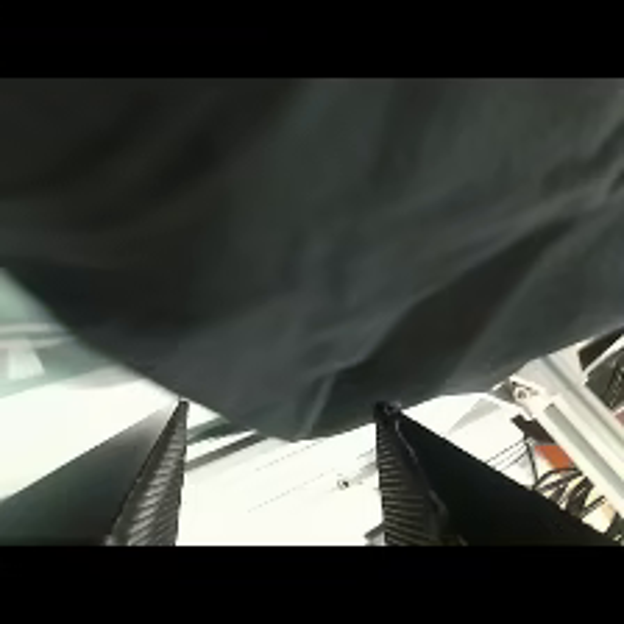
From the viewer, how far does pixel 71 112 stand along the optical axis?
113 millimetres
